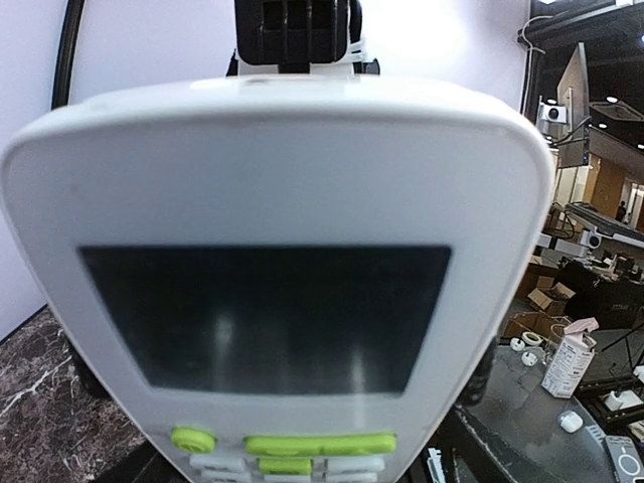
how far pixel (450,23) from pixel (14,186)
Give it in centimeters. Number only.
74.8
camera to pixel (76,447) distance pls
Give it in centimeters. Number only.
33.8
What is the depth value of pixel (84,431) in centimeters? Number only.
36.8
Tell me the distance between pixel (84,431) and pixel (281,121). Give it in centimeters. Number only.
55.0
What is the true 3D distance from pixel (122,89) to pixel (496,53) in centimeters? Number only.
79.5
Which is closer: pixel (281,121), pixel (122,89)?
pixel (281,121)
